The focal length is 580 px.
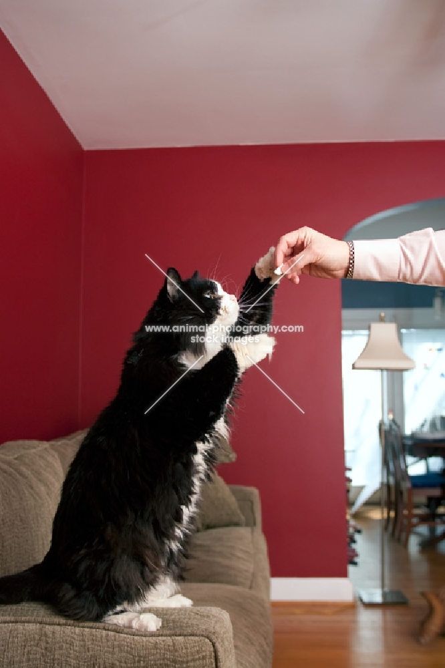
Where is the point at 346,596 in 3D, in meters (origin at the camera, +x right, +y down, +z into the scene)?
(0.77, 1.62, 3.58)

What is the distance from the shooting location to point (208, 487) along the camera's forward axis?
2.89 m

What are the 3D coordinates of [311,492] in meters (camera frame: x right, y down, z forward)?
(0.57, 1.01, 3.71)

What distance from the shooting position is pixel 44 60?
275 cm

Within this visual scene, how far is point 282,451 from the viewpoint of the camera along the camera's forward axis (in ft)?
12.2

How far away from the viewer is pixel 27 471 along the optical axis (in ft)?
5.96

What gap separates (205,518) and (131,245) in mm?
1837

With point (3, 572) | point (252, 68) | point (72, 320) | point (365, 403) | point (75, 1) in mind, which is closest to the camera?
point (3, 572)

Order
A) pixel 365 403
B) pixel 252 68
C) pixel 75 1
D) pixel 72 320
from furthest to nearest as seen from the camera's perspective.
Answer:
pixel 365 403 > pixel 72 320 > pixel 252 68 > pixel 75 1

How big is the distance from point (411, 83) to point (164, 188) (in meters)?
1.64

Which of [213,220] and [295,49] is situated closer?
[295,49]

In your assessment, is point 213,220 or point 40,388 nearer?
point 40,388

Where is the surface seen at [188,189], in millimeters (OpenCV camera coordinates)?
(-224, -959, 3844)

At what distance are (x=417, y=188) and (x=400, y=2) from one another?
1596 millimetres

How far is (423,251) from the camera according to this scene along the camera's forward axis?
1.37 m

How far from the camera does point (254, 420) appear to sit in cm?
373

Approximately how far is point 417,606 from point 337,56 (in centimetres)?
300

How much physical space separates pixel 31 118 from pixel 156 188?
43.6 inches

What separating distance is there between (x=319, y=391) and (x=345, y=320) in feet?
8.69

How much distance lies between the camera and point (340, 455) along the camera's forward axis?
12.2ft

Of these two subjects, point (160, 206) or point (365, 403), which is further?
point (365, 403)

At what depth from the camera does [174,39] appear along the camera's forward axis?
2598 millimetres

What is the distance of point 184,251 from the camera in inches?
150
